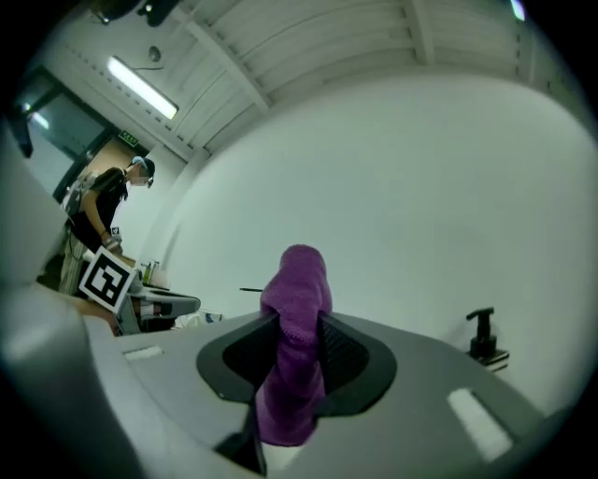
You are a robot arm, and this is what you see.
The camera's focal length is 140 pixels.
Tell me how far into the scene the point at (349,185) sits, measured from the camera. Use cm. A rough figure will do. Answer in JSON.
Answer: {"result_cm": 35}
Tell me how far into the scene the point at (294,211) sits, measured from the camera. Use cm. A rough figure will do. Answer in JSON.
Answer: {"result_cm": 41}
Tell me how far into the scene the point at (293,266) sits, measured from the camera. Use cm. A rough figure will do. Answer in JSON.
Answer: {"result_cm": 10}
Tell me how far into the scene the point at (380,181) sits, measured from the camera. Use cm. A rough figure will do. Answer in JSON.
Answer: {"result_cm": 31}
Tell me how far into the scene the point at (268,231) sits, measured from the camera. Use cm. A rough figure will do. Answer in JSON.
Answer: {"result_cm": 43}
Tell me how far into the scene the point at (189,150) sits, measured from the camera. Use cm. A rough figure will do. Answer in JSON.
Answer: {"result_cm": 170}
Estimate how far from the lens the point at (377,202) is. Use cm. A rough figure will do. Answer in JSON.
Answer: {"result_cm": 30}
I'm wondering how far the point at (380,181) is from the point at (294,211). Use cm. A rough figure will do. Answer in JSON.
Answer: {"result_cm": 25}
